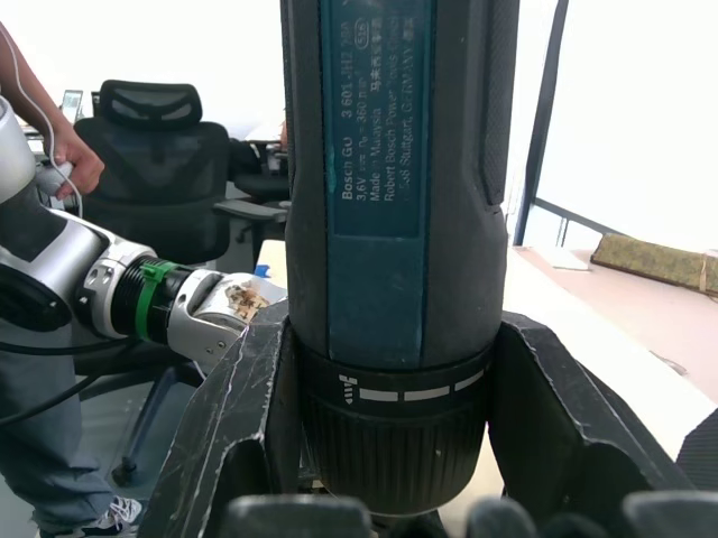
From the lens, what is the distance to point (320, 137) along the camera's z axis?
63 mm

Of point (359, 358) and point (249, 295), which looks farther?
point (249, 295)

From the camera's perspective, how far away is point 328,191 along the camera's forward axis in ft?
0.212

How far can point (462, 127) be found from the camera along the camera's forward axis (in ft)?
0.202

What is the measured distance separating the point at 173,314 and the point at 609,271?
2.011ft

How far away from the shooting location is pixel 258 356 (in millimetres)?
69

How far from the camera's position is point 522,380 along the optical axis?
0.073m

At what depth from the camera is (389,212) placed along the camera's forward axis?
64 mm

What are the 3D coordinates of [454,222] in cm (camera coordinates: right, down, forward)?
(1.3, -0.7, 6.5)

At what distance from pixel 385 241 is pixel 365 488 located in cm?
4.7

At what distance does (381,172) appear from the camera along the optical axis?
0.206 ft

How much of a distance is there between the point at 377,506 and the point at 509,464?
0.025 m

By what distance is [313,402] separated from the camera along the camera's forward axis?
0.078 meters

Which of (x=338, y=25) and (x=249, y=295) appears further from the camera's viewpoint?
(x=249, y=295)

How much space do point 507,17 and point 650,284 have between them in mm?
673

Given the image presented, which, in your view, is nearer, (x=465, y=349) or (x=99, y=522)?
(x=465, y=349)

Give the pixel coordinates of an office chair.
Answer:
(153, 178)

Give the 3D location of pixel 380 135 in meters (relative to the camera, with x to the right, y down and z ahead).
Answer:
(0.002, -0.019, 0.062)
